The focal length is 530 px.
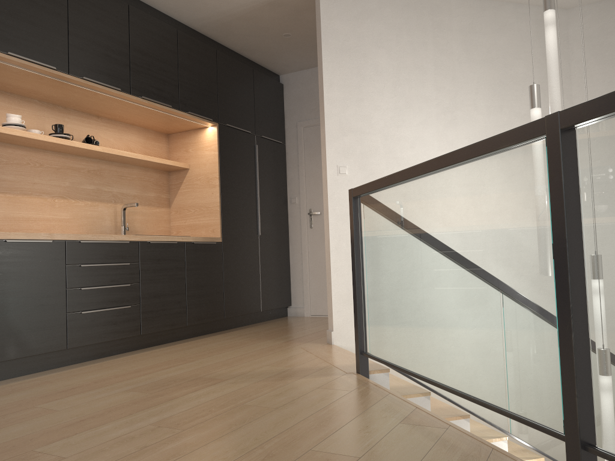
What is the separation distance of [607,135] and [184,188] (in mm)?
4178

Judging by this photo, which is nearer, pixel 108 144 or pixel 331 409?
pixel 331 409

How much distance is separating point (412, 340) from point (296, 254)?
3.58 meters

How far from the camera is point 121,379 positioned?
9.67 ft

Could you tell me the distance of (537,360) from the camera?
1568 mm

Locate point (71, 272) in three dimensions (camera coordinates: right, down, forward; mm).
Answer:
(-1519, 269, 3433)

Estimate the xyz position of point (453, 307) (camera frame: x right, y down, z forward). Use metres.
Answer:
(0.55, 0.29, 2.00)

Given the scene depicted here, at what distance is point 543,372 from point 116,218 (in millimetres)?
3808

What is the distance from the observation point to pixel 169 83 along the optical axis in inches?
171

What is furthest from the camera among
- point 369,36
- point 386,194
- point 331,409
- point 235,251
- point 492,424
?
point 235,251

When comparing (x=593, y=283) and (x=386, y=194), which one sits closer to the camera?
(x=593, y=283)

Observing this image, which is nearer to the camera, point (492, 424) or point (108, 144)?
point (492, 424)

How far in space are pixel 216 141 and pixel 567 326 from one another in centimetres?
391

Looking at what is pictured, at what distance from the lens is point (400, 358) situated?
7.96ft

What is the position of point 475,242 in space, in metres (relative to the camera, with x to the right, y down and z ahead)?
(0.58, 0.04, 1.85)

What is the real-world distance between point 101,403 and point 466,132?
3.27 m

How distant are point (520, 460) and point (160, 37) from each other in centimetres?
394

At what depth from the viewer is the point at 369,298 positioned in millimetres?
2758

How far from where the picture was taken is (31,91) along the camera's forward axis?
12.3ft

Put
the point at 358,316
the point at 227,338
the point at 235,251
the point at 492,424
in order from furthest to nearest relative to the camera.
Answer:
1. the point at 235,251
2. the point at 227,338
3. the point at 492,424
4. the point at 358,316

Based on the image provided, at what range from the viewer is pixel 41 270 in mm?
3244

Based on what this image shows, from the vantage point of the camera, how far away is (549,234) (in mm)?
1507

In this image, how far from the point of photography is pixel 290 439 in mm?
1871
